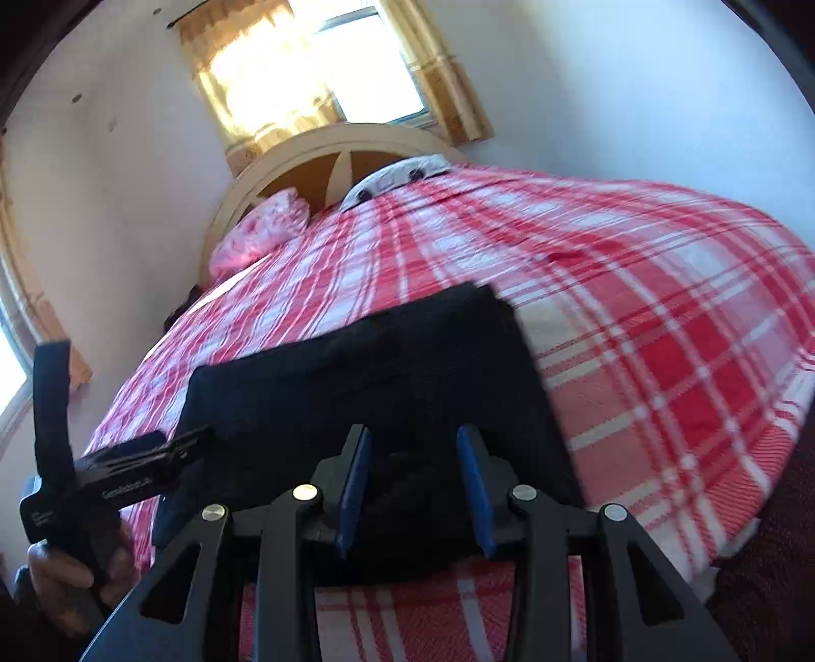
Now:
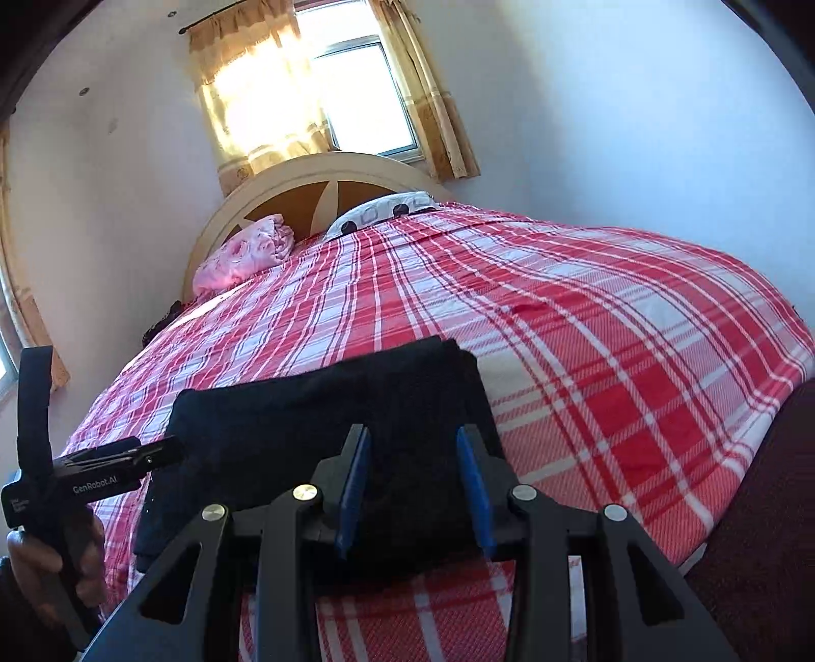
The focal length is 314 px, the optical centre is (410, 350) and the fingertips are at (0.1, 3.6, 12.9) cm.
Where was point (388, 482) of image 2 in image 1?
[412, 460]
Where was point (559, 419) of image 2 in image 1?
[610, 372]
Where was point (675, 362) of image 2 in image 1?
[723, 312]
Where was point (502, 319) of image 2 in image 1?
[537, 268]
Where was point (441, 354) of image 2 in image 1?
[475, 303]
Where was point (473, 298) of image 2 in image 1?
[503, 251]
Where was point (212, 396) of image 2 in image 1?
[230, 368]
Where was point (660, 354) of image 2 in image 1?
[707, 303]
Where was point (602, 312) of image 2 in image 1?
[643, 259]
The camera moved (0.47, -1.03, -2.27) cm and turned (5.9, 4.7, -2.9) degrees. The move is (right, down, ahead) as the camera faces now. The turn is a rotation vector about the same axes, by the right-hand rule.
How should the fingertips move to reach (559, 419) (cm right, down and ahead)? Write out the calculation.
In image 1: (610, 372)
Lens distortion: too large to triangulate
Estimated depth ≈ 17.9 cm
Right of the camera ≈ 9.4 cm
Down from the camera ≈ 4.4 cm
Offset = (right, down, depth) - fingertips = (9.4, 4.4, 17.9) - (0.1, 3.6, 12.9) = (9.3, 0.8, 5.0) cm
Would closing now pinch that exact spot? no
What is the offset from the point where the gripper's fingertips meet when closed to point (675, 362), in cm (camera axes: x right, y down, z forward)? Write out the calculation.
In image 1: (723, 312)
Lens distortion: too large to triangulate
Estimated depth ≈ 17.2 cm
Right of the camera ≈ 19.8 cm
Down from the camera ≈ 0.9 cm
Offset = (right, down, depth) - fingertips = (19.8, 0.9, 17.2) - (0.1, 3.6, 12.9) = (19.7, -2.7, 4.3) cm
Would closing now pinch that exact spot? no
